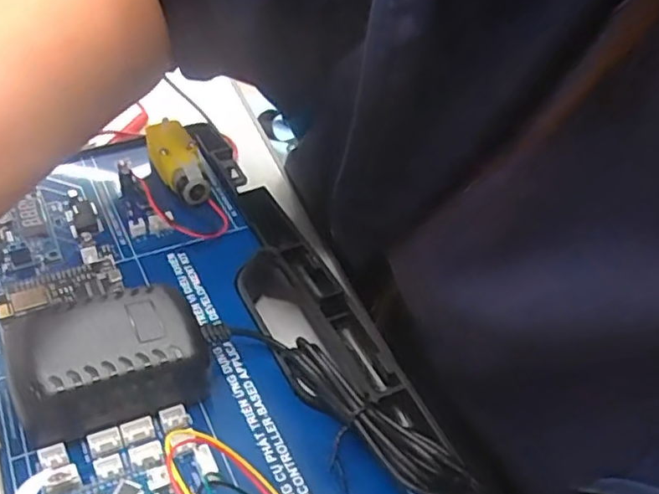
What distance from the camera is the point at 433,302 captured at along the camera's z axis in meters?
0.29

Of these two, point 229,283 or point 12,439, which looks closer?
point 12,439

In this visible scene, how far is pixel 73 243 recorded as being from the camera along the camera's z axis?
1.078 ft

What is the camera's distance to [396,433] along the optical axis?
0.817 feet

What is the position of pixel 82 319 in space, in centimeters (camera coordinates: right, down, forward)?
(-10.0, 2.9, 24.4)

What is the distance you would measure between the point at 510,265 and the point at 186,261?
0.16 metres

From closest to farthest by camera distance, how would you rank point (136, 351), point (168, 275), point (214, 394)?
point (136, 351), point (214, 394), point (168, 275)

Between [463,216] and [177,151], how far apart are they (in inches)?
6.79

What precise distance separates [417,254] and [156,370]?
122 millimetres

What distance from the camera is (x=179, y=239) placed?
33.4 cm

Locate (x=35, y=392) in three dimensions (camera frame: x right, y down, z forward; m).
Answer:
(-0.108, 0.053, 0.218)

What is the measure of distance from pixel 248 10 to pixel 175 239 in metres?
0.12

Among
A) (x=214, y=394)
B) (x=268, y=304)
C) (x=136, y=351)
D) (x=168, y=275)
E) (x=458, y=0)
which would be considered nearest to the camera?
(x=458, y=0)

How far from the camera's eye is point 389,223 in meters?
0.29

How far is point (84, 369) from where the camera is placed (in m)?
0.23

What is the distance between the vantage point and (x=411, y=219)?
0.28 m

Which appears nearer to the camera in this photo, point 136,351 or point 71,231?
point 136,351

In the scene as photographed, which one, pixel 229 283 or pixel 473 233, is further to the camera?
pixel 229 283

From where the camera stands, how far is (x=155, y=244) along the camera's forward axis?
33.0 cm

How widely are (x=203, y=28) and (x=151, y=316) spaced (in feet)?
0.44

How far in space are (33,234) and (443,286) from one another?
0.21m

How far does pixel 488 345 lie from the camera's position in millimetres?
267

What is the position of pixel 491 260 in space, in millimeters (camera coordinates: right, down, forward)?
(59, 6, 257)
